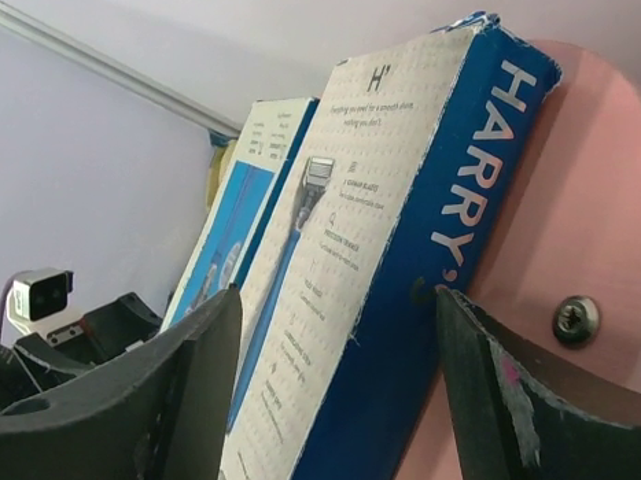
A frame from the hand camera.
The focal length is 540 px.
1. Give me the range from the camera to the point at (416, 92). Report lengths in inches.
6.3 inches
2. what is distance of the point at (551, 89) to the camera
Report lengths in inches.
6.1 inches
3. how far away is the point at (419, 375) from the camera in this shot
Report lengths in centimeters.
15.7 centimeters
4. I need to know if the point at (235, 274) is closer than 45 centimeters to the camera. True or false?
True
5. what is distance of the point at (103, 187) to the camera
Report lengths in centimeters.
92.2 centimeters
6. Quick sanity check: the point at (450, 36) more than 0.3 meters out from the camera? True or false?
False
